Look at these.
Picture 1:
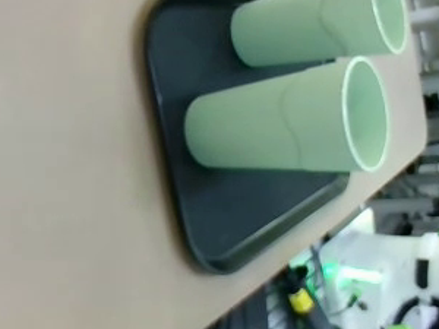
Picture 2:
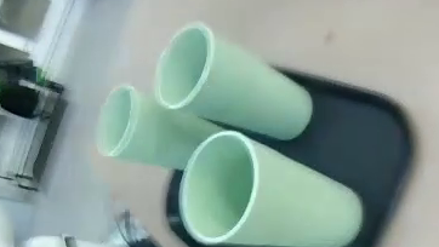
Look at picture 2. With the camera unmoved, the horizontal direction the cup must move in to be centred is left.
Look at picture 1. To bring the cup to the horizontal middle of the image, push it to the left.
